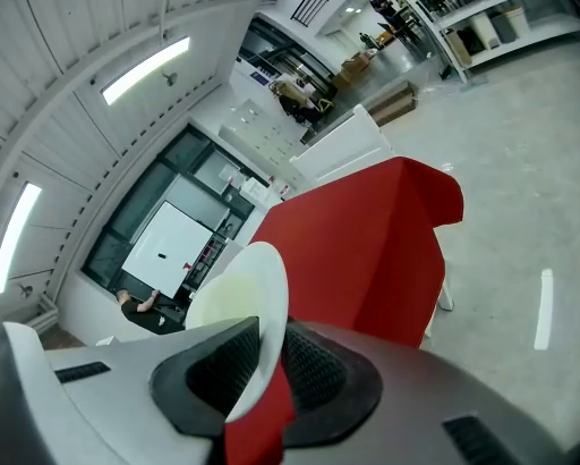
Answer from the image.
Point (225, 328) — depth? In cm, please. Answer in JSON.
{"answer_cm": 8.3}
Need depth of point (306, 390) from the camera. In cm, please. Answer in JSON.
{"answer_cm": 7.5}
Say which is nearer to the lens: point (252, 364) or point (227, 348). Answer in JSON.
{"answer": "point (227, 348)"}
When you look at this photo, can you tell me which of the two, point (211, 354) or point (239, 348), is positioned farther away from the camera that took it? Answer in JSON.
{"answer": "point (239, 348)"}
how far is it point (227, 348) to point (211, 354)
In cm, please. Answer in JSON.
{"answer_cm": 1.3}
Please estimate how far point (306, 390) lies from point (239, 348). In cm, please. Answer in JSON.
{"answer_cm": 4.6}
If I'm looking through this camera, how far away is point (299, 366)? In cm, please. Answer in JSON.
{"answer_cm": 8.3}
